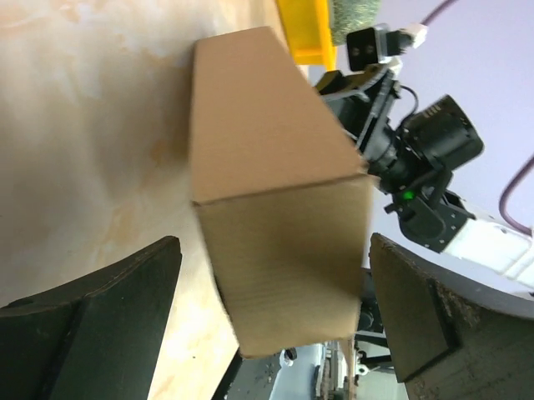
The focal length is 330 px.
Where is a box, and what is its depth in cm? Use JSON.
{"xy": [282, 187], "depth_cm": 9.0}
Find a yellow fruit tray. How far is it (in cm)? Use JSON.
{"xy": [304, 18], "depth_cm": 40.8}
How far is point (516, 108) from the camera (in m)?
0.595
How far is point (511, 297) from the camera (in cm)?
8.0
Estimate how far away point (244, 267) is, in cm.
10.6
